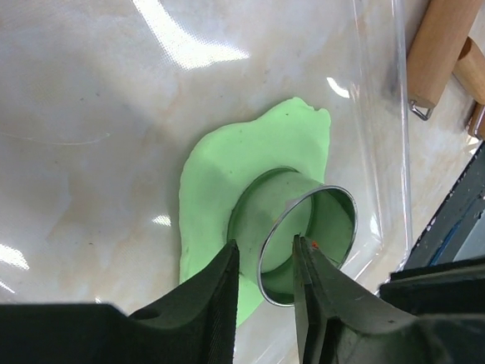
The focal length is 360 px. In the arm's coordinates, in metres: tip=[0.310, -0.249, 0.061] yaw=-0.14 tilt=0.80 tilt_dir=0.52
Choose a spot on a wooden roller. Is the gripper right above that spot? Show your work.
Wooden roller: pixel (474, 74)
Where the gripper would land: (217, 212)
Error right in the picture ~ 0.230 m
Error up in the picture ~ 0.056 m
Picture right, in the arm's axes = (cos(yaw), sin(yaw)) = (cos(-0.14), sin(-0.14)) = (0.990, -0.140)
Picture up, in the arm's axes = (-sin(yaw), cos(yaw)) = (0.140, 0.990)
Move = error right * picture right + error up * picture up = 0.230 * (0.990, -0.140) + 0.056 * (0.140, 0.990) = (0.236, 0.023) m
New position = tip + move = (0.310, -0.249) + (0.236, 0.023) = (0.546, -0.226) m
Length of the move = sqrt(0.236**2 + 0.023**2) = 0.237 m
Lined up (within 0.02 m)? 0.237 >= 0.02, so no
